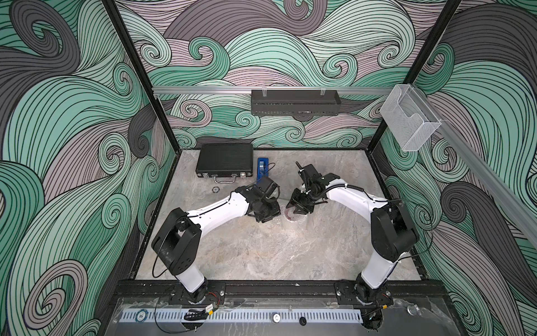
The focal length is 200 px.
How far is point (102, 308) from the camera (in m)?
0.702
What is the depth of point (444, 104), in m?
0.769
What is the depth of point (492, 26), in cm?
60.7
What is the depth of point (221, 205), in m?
0.546
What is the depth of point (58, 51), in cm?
55.7
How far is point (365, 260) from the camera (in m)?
0.834
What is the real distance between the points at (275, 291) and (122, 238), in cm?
63.1
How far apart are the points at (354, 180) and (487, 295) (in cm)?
60.2
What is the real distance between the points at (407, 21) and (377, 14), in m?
0.124
